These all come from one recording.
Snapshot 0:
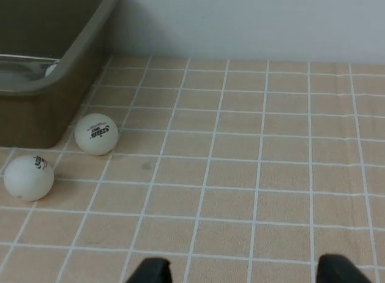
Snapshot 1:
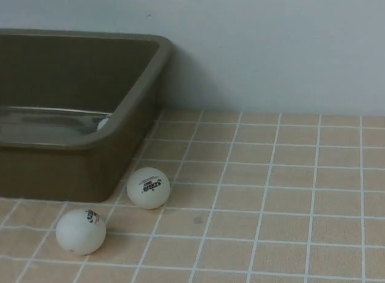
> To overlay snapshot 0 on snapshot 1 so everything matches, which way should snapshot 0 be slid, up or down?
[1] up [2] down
[2] down
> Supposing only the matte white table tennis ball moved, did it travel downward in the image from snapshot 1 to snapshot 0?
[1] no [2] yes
[1] no
